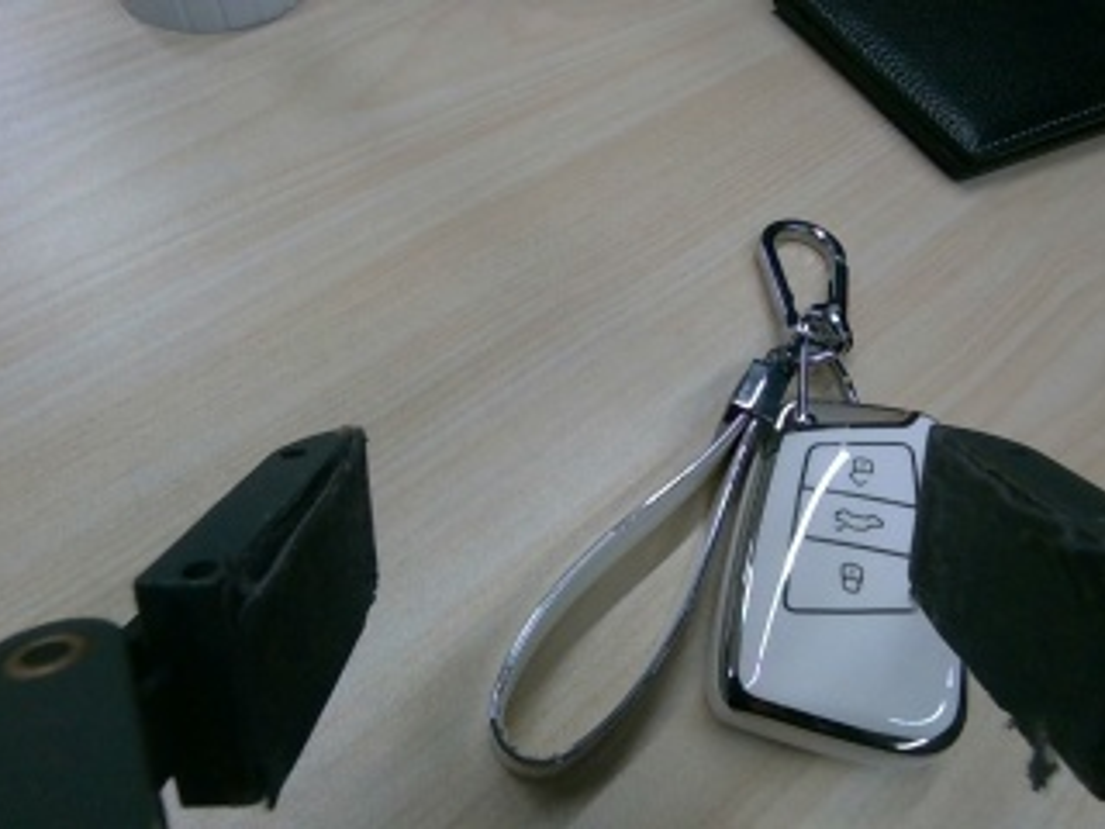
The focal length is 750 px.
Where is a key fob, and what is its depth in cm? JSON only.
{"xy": [837, 671], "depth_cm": 11.8}
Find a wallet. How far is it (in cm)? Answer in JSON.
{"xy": [999, 77], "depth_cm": 22.4}
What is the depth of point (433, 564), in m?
0.137
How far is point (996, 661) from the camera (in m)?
0.079
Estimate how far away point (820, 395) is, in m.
0.164
